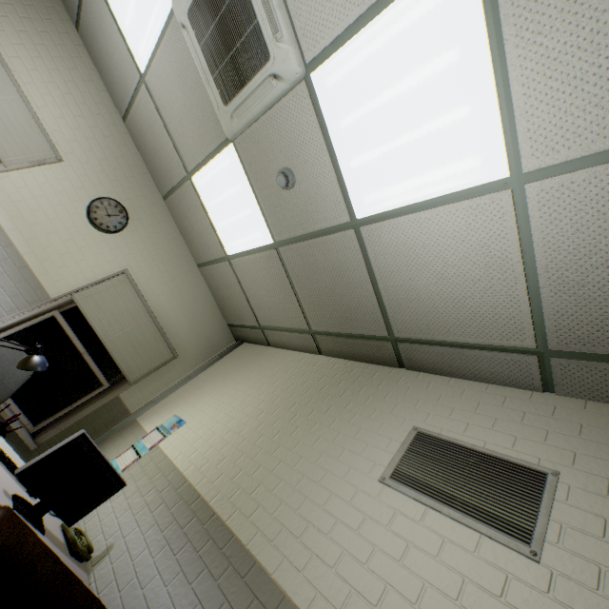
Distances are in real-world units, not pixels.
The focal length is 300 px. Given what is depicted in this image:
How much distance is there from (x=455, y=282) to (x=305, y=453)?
1.55 meters

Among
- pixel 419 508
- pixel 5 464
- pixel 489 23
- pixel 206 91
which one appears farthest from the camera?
pixel 206 91

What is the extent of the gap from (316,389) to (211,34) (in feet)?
9.55

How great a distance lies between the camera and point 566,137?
129cm

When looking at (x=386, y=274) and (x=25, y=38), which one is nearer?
(x=386, y=274)

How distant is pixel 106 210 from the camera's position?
3721mm

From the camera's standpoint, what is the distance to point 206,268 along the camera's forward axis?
430cm

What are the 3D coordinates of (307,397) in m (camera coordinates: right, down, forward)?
(0.03, 0.84, 2.77)

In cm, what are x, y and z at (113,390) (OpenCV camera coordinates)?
(-238, 107, 379)

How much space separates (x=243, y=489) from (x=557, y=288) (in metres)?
2.25

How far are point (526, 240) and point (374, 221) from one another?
35.3 inches

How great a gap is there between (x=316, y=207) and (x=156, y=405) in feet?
10.3

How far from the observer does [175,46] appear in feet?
8.52

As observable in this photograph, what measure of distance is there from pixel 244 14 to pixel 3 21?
10.6ft

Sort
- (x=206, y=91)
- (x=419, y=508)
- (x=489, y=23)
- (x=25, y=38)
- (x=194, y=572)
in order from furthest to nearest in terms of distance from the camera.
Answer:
1. (x=25, y=38)
2. (x=206, y=91)
3. (x=194, y=572)
4. (x=419, y=508)
5. (x=489, y=23)

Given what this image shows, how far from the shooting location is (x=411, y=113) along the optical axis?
1639mm

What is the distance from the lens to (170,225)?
14.0 feet

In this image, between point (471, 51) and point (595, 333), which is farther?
point (595, 333)

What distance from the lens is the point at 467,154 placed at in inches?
61.2

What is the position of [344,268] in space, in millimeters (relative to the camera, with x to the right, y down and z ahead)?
(334, -294, 2512)

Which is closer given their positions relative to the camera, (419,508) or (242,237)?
(419,508)

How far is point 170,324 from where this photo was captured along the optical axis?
167 inches

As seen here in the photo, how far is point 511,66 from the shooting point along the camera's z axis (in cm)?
130
